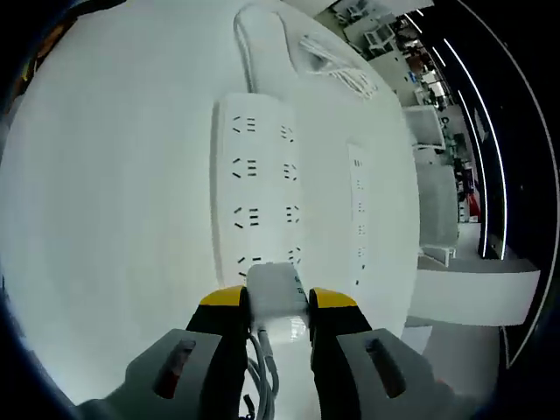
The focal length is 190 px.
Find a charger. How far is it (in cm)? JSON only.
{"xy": [278, 293], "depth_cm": 9.1}
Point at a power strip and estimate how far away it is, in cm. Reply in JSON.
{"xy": [257, 178], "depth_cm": 17.5}
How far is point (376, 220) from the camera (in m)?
0.37
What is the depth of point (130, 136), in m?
0.12
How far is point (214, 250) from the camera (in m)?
0.17
